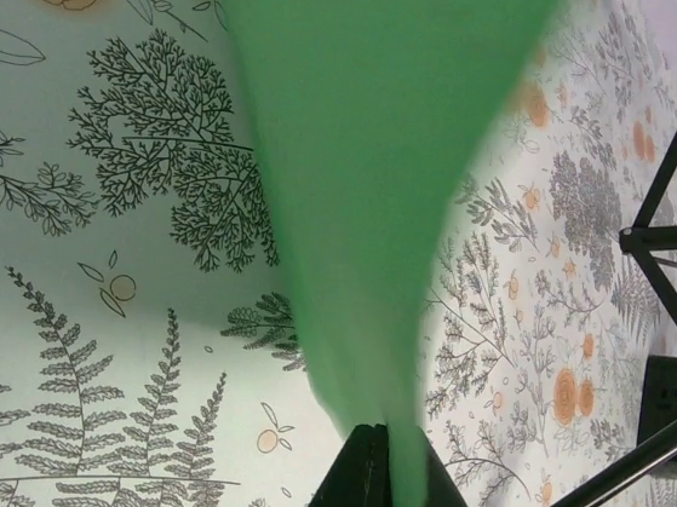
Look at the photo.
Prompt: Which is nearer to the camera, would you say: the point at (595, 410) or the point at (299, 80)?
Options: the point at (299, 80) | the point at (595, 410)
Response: the point at (299, 80)

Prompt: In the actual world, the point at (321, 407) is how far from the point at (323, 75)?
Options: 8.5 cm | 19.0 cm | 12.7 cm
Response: 12.7 cm

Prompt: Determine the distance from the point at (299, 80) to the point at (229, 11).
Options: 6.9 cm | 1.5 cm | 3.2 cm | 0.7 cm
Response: 3.2 cm

